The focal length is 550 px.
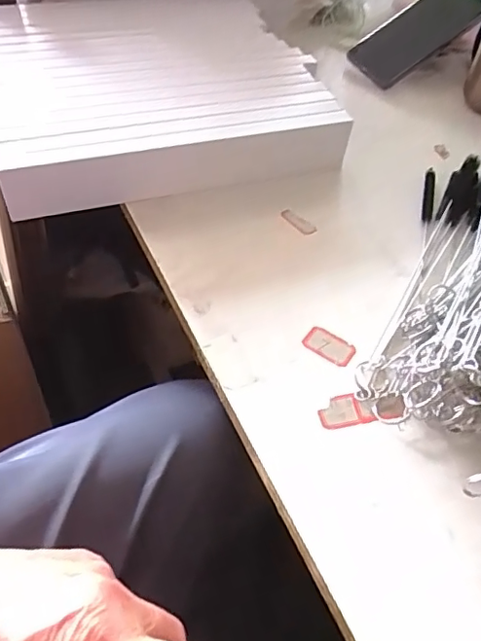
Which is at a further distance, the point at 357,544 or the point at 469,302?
the point at 469,302

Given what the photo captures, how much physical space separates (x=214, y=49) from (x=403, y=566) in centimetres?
55.9

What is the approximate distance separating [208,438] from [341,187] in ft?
0.90

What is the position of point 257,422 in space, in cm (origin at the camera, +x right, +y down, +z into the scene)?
(1.1, 6.6, 35.6)

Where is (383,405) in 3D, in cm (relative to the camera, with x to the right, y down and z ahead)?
(9.6, 5.7, 36.7)

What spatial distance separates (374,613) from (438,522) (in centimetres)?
6.6

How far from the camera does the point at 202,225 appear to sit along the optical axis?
1.537 feet

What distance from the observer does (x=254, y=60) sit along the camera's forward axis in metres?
0.61

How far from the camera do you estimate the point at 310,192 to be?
0.50 meters

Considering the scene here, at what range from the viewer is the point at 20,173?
0.42m

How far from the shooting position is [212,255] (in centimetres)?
44.8

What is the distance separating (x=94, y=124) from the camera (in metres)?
0.61

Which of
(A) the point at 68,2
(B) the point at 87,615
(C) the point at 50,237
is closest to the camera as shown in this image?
(B) the point at 87,615

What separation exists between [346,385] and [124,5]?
1.688ft

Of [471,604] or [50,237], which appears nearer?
[471,604]

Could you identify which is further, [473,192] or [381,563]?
[473,192]

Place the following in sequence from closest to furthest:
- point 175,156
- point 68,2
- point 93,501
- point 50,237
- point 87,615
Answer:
point 87,615 → point 93,501 → point 175,156 → point 68,2 → point 50,237

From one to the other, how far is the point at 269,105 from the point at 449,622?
54.5 centimetres

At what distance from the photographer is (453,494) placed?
0.33 meters

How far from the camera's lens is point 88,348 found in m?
1.06

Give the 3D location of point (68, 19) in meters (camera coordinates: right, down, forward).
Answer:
(-0.191, -0.334, 0.605)

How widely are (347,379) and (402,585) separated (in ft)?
0.43

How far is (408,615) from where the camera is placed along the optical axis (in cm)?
28.9
